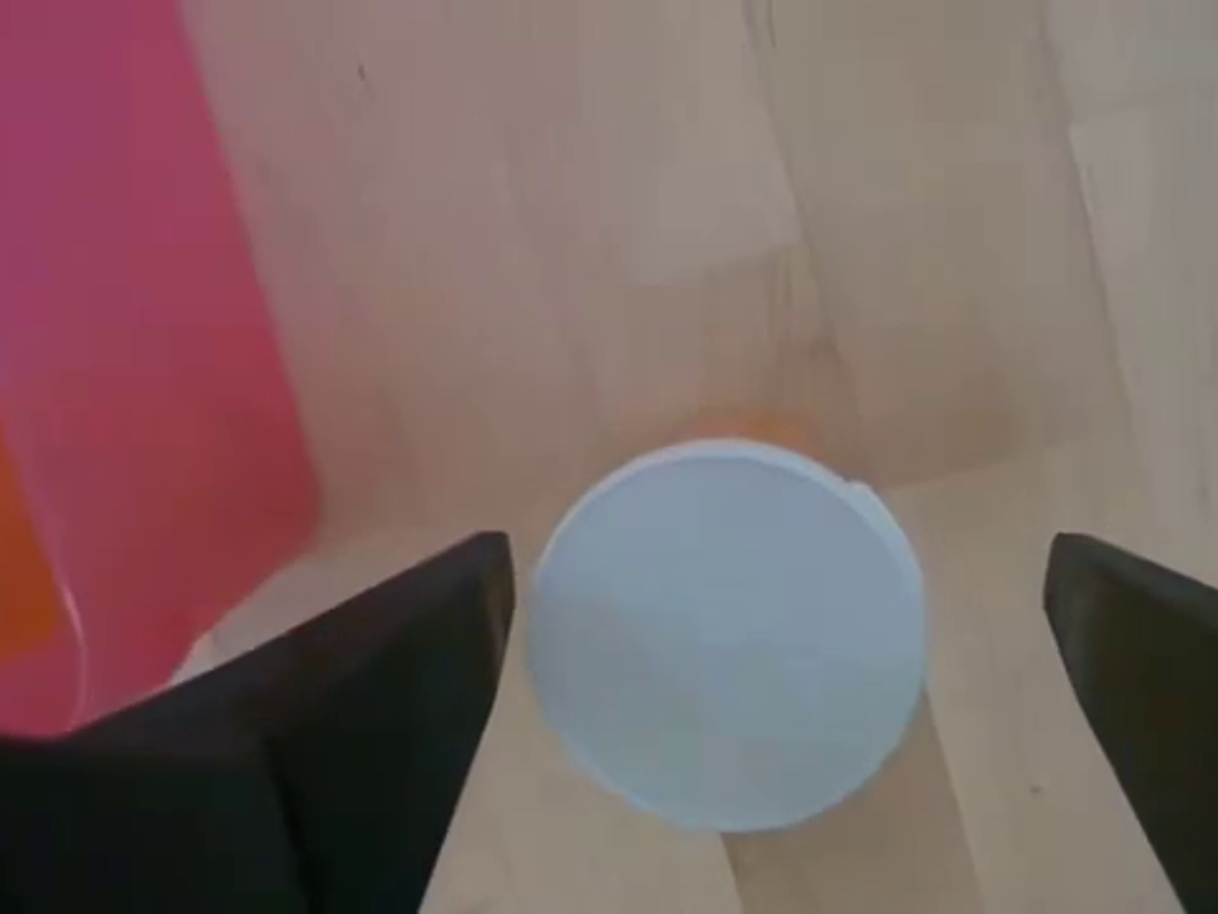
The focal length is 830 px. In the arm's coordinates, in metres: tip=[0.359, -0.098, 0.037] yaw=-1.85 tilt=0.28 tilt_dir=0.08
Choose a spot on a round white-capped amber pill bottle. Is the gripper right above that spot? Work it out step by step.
Round white-capped amber pill bottle: at (732, 633)
Where the gripper would land: (778, 594)
Gap right in the image ≈ -0.004 m
Gap up in the image ≈ 0.001 m
Image right, in the arm's axes = (cos(yaw), sin(yaw)) = (cos(-1.85), sin(-1.85)) = (-0.276, -0.961)
Image up, in the arm's axes = (-sin(yaw), cos(yaw)) = (0.961, -0.276)
Move = gap right × image right + gap up × image up = -0.004 × (-0.276, -0.961) + 0.001 × (0.961, -0.276) = (0.002, 0.004) m
New position = tip + move = (0.359, -0.098) + (0.002, 0.004) = (0.361, -0.094) m
Length of the move = √(0.002² + 0.004²) = 0.004 m
Lined up (within 0.02 m)? 0.004 < 0.02, so yes
